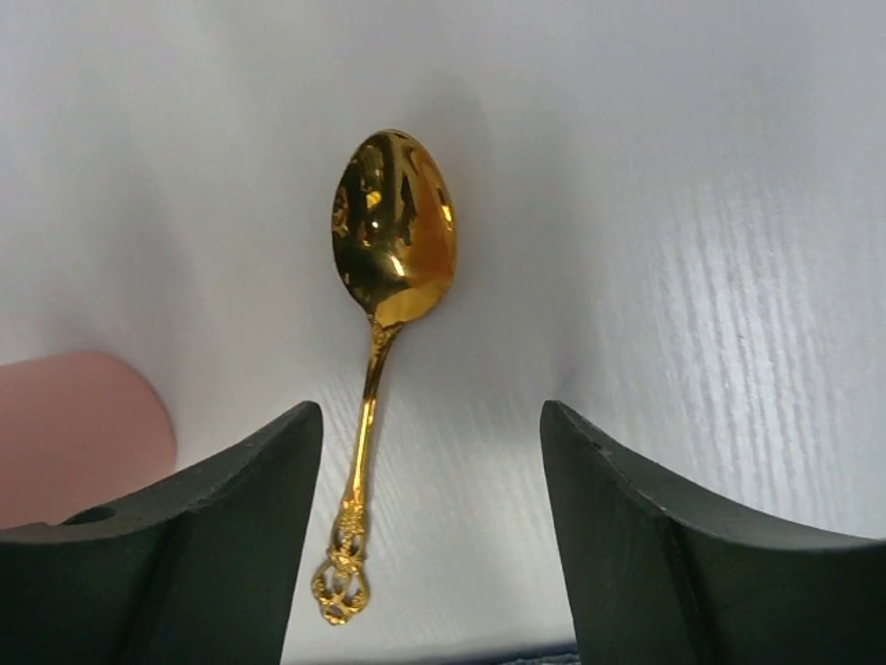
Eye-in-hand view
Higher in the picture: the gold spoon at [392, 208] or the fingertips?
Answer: The gold spoon at [392, 208] is higher in the picture.
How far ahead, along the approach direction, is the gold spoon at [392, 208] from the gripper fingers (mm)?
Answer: It's 29mm.
